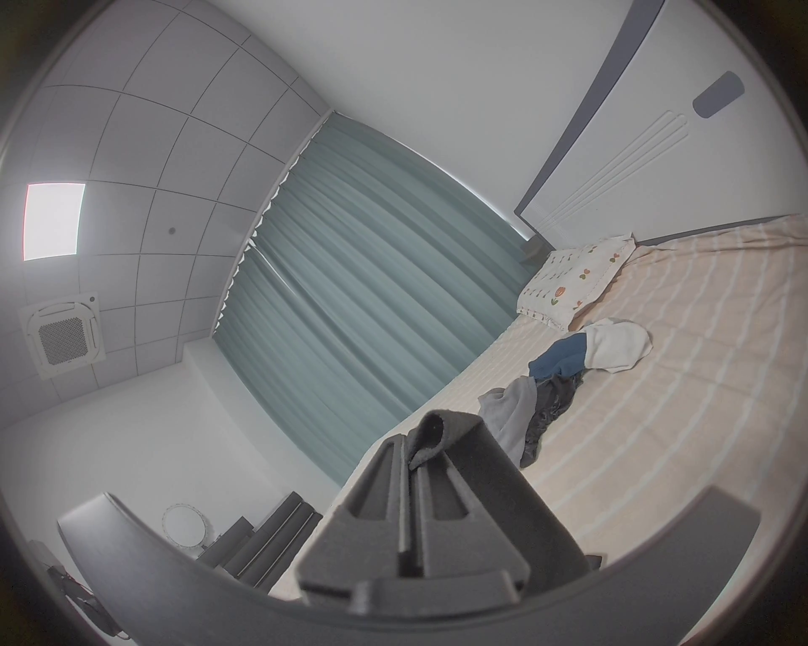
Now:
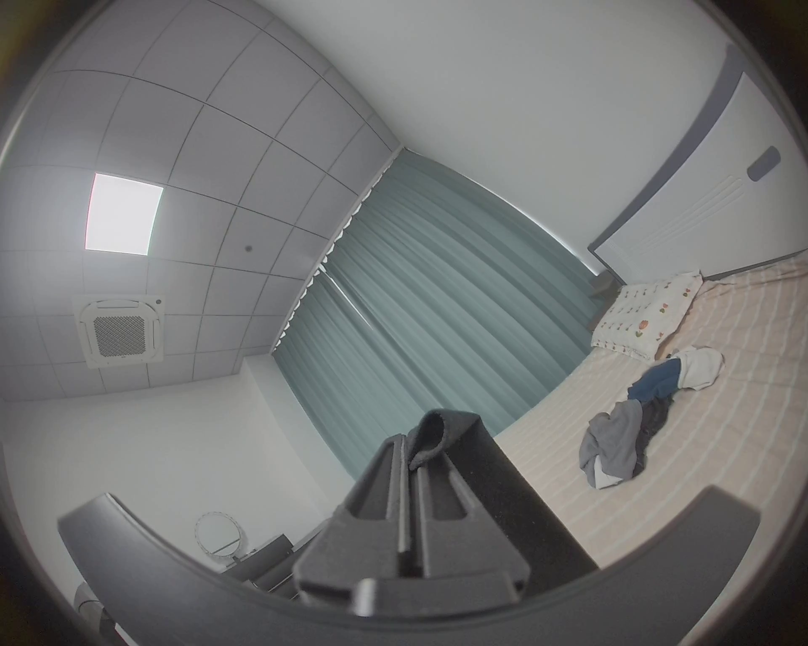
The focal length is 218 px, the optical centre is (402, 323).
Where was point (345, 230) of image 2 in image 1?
[273, 201]
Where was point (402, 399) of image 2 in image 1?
[340, 375]
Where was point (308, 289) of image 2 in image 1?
[240, 266]
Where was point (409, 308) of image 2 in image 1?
[337, 280]
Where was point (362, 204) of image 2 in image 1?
[290, 172]
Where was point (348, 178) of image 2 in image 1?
[272, 147]
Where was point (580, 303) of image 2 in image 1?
[511, 270]
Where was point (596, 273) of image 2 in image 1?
[526, 238]
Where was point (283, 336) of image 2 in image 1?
[221, 317]
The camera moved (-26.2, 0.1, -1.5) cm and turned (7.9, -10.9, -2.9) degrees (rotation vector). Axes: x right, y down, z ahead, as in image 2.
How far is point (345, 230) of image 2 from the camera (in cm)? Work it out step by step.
In image 1: (273, 201)
Lens distortion: too large to triangulate
Estimated depth ≈ 236.2 cm
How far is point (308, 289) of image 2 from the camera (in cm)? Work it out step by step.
In image 1: (240, 266)
Lens distortion: too large to triangulate
Estimated depth ≈ 264.4 cm
